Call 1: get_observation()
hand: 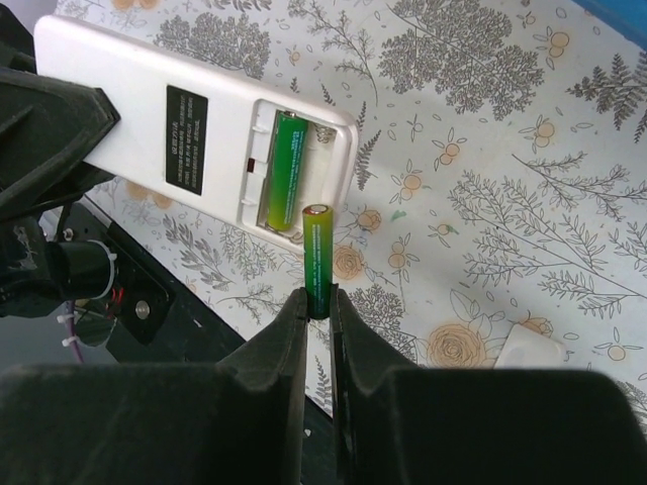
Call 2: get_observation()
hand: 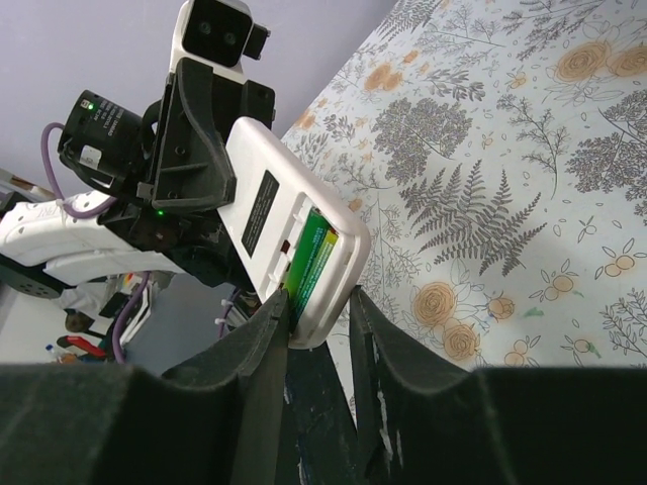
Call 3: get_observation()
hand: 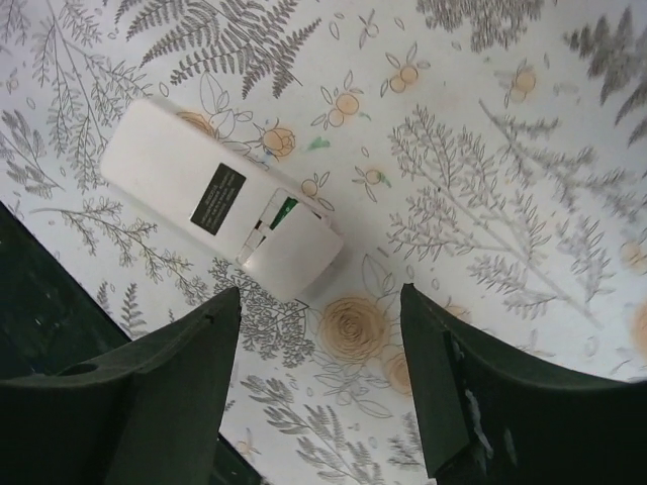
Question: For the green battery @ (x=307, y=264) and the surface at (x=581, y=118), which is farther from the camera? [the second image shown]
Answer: surface at (x=581, y=118)

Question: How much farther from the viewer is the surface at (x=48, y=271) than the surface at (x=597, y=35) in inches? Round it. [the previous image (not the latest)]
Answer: 6

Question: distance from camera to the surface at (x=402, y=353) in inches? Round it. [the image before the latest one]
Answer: 3

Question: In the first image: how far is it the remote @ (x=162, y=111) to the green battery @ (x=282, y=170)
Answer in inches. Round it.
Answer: 2

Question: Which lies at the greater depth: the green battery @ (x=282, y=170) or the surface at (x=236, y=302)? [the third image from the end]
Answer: surface at (x=236, y=302)

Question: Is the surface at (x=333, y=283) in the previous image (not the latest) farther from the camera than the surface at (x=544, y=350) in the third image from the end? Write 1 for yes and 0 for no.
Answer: 0

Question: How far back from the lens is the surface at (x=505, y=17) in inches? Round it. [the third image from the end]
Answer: 11

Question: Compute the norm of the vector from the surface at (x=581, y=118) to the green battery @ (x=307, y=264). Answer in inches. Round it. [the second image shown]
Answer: 11

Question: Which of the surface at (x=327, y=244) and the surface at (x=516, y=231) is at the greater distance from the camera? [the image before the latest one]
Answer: surface at (x=516, y=231)

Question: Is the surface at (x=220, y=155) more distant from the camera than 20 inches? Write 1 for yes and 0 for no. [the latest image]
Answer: 0

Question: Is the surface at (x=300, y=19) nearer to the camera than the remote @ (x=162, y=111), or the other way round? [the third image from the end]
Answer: remote @ (x=162, y=111)

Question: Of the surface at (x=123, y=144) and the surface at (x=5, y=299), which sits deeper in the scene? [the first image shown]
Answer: surface at (x=5, y=299)

